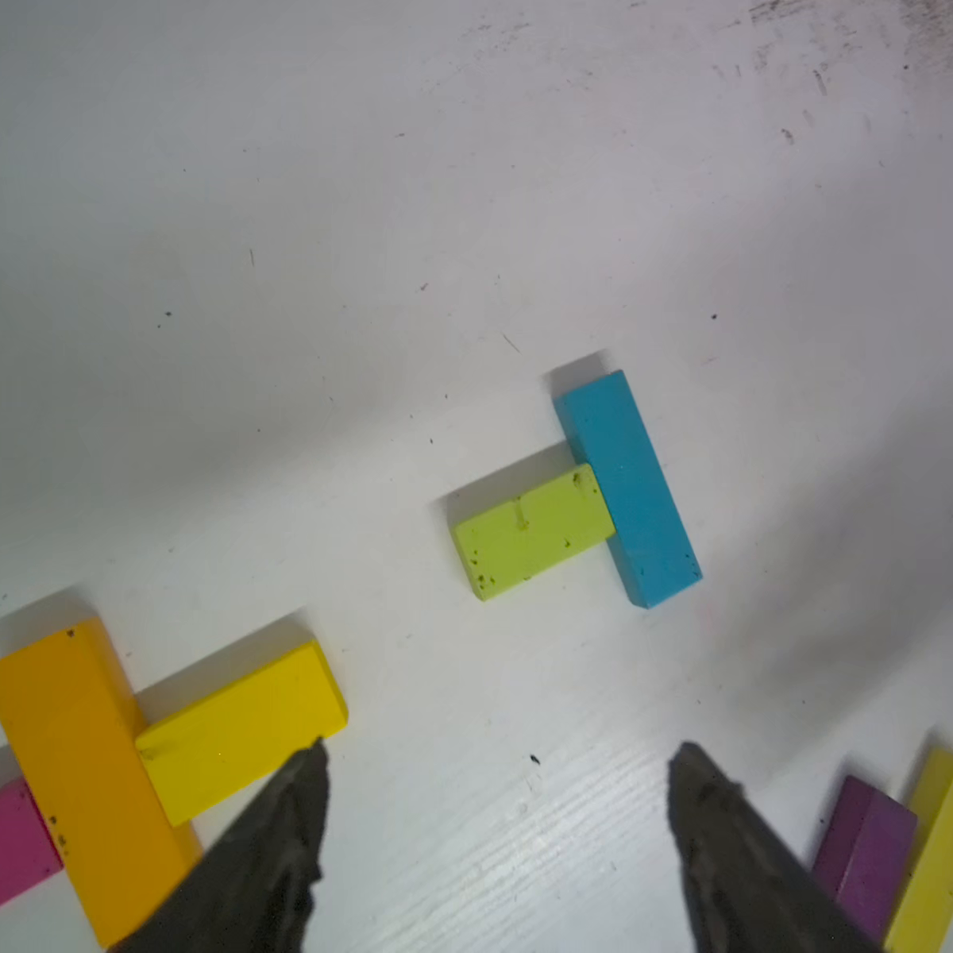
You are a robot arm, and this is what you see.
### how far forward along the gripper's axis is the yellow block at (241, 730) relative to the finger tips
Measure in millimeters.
61 millimeters.

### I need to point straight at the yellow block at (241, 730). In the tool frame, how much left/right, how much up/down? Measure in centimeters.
8.7 centimeters to the left and 6.5 centimeters down.

